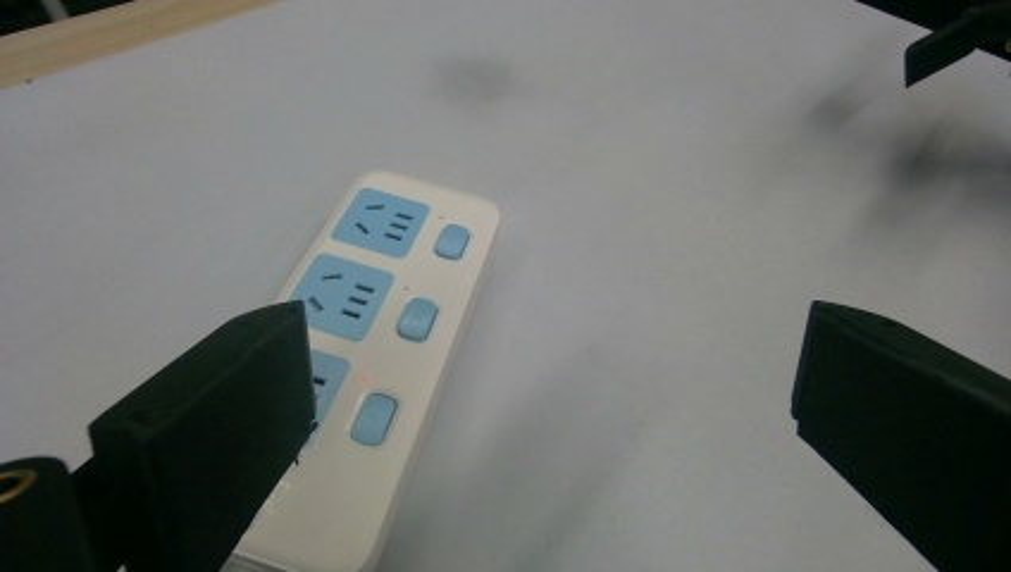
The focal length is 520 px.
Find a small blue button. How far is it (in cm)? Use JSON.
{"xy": [377, 411], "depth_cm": 17.9}
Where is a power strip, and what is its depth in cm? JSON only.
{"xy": [387, 275], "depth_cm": 21.2}
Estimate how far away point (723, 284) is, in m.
0.271
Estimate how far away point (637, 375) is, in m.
0.233
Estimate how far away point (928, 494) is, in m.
0.068
